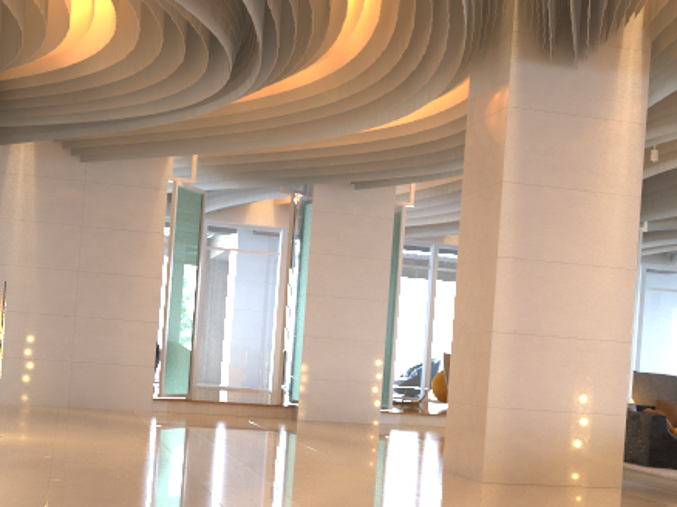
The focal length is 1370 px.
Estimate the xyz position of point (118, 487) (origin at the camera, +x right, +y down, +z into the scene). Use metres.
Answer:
(-1.43, 1.54, 9.18)

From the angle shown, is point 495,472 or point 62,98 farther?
point 62,98

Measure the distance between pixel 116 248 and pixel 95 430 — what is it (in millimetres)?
5762

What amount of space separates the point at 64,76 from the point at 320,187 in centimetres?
559

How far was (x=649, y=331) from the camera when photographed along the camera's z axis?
1175 inches

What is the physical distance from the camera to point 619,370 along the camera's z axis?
1144 centimetres

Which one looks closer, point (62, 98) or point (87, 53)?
point (87, 53)

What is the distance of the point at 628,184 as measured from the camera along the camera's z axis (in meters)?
11.6

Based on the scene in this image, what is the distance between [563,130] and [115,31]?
5.55m

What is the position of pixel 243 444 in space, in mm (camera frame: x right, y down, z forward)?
(-969, 1968, 14278)

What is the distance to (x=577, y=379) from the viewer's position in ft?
37.3

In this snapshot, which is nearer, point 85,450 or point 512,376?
point 512,376

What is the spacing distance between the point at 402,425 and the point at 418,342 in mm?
8097

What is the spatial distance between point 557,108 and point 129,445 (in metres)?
5.09

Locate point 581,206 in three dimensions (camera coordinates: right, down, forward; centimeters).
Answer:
(205, -40, 1147)

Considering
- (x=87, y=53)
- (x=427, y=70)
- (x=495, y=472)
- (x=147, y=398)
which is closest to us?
(x=495, y=472)

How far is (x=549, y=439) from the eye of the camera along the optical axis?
11.3 m

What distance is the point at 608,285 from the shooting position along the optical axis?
37.6 feet

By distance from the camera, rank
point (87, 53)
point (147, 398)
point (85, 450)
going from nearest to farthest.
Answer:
point (85, 450) → point (87, 53) → point (147, 398)

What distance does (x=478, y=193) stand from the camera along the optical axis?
39.5 feet

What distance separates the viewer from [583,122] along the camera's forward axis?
37.8ft

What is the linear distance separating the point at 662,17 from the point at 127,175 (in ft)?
36.0

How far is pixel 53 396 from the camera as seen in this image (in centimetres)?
2024
